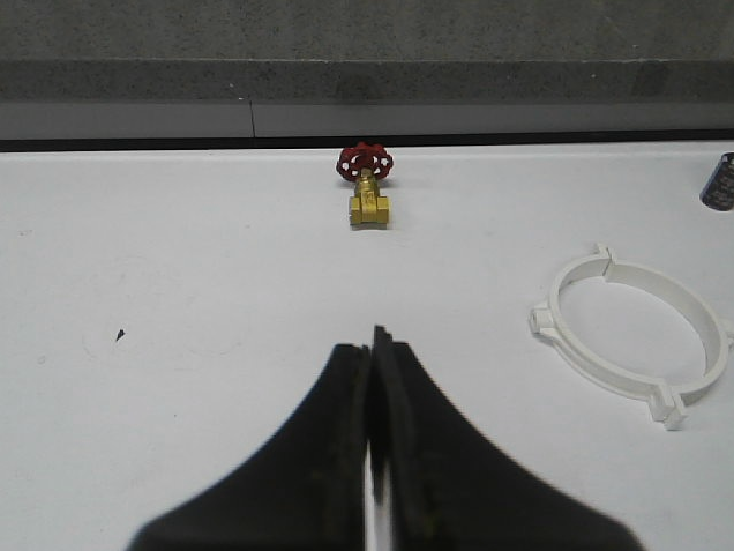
How far into the scene is pixel [678, 412], counting from the camera?
A) 14.4 inches B) 26.0 inches
-> A
distance from camera to pixel [612, 263]?
A) 17.9 inches B) 8.3 inches
-> A
Need depth of pixel [10, 117] from the camera.
A) 21.2 inches B) 10.2 inches
-> A
Give me the range from the camera to pixel [519, 493].
A) 1.4 inches B) 0.8 inches C) 2.6 inches
-> C
Pixel [432, 56] or pixel [516, 307]: which one is farther away from the camera?
A) pixel [516, 307] B) pixel [432, 56]
-> B
